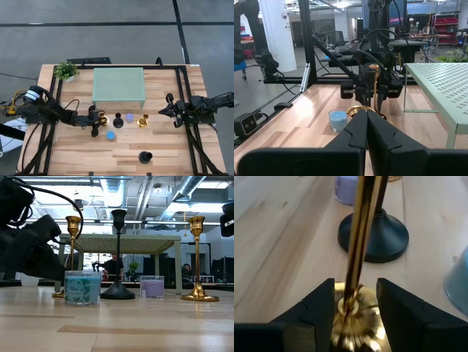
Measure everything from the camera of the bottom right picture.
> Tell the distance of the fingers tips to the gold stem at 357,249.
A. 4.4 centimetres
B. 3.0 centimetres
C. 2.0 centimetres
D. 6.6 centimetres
A. 4.4 centimetres
